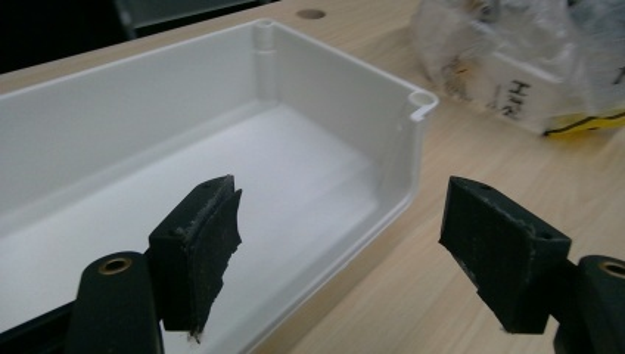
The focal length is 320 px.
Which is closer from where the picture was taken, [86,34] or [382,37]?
[382,37]

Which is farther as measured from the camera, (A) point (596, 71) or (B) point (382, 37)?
(B) point (382, 37)

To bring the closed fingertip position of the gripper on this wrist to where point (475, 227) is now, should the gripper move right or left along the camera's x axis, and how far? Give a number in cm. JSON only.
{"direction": "right", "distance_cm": 3.4}

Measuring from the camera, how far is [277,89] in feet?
1.091

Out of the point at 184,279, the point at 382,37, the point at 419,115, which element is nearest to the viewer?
the point at 184,279

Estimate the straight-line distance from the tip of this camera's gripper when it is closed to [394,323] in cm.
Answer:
11.8

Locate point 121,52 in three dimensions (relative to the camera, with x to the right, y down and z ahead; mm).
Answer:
(-255, -167, 424)

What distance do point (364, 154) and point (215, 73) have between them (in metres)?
0.156

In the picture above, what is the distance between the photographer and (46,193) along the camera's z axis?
9.59 inches

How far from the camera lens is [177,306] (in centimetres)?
7.0

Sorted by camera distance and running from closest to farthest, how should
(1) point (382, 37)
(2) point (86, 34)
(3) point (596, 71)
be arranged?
(3) point (596, 71) → (1) point (382, 37) → (2) point (86, 34)

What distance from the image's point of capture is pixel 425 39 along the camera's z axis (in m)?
0.312

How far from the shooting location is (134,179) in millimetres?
264

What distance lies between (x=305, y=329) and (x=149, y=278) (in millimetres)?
145

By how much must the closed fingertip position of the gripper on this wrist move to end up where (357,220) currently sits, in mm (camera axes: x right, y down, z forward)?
(24, 25, 127)

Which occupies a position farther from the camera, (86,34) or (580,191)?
(86,34)

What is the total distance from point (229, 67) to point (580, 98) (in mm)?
305

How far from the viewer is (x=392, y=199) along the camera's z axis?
0.236 m

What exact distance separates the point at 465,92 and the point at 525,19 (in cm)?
8.1

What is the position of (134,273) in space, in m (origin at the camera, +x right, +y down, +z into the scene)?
(-0.035, 0.019, 0.062)

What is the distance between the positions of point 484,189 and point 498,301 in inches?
1.15

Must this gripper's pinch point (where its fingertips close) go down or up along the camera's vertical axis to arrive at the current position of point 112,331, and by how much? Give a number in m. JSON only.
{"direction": "down", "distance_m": 0.017}

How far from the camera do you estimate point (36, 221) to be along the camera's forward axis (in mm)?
232

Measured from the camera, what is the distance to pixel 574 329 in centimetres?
6.2

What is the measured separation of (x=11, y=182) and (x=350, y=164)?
253 millimetres

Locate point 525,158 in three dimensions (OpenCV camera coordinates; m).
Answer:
(0.198, -0.017, 0.296)

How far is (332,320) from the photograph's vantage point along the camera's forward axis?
0.190 m
